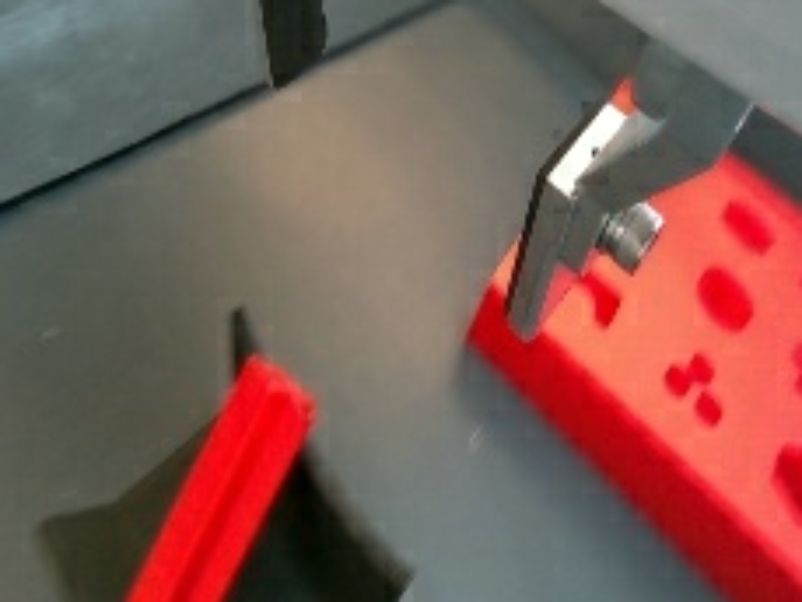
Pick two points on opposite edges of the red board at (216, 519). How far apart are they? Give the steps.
Real span ≈ 3.8 cm
Edge pixels: (176, 499), (254, 538)
Span in pixels = sqrt((254 - 176)^2 + (538 - 499)^2) = 87 px
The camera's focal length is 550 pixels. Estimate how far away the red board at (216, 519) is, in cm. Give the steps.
Distance = focal length * real span / span in pixels = 550 * 3.8 / 87 = 24.0 cm
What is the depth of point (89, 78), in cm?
36.1
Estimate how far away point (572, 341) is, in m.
0.319
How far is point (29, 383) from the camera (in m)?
0.296
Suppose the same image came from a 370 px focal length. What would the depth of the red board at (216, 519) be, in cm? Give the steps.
Distance = focal length * real span / span in pixels = 370 * 3.8 / 87 = 16.2 cm
